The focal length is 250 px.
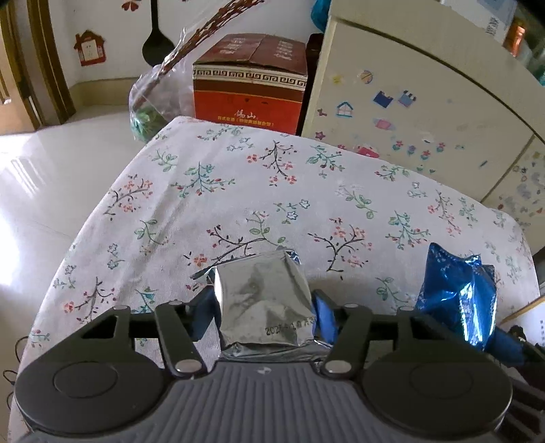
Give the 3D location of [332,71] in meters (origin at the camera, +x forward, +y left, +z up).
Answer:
(0.201, -0.065, 0.156)

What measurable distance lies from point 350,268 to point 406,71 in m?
0.193

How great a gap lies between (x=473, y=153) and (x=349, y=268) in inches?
8.60

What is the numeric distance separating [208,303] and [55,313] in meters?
0.145

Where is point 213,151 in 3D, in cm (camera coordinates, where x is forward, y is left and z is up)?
(24.9, 5.3, 8.6)

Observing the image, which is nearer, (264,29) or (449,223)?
(449,223)

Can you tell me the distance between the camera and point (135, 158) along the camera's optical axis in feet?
0.795

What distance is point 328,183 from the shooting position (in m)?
0.239

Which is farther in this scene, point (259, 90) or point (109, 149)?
point (109, 149)

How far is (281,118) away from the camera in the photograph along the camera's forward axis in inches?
17.62

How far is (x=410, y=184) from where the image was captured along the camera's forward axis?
0.248m

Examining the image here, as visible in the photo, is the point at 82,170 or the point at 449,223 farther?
the point at 82,170

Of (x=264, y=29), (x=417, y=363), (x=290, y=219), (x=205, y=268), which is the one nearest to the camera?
(x=417, y=363)

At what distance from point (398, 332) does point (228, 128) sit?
26.5 cm

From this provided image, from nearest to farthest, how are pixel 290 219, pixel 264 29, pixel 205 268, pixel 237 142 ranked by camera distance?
pixel 205 268 → pixel 290 219 → pixel 237 142 → pixel 264 29

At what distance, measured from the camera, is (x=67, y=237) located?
48.2 centimetres

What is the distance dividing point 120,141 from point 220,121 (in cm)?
42.3

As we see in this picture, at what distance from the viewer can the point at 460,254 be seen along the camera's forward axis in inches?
8.21

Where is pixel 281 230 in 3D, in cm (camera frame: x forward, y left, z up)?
(20.4, -1.4, 0.3)

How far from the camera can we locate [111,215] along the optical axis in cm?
19.9

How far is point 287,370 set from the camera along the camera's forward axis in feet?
0.195

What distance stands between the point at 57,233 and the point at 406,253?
710 millimetres

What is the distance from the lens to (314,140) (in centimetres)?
26.2
